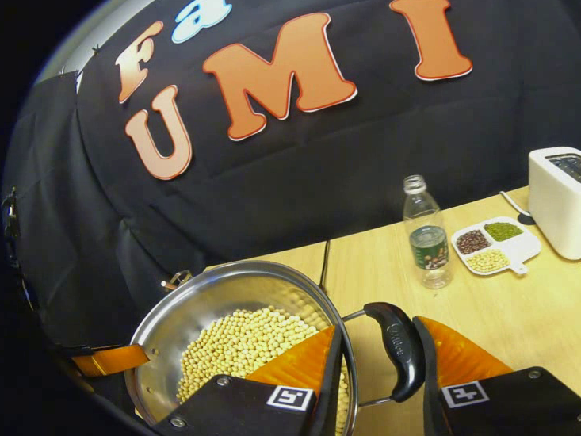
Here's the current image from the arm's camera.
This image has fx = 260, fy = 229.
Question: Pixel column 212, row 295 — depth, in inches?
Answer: 10.9

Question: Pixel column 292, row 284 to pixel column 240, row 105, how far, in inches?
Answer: 21.9

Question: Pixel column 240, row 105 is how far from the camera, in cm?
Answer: 58.8

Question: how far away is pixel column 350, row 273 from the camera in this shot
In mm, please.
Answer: 523

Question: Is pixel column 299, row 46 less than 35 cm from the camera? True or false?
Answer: False.

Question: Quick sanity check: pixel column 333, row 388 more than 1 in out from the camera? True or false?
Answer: True.

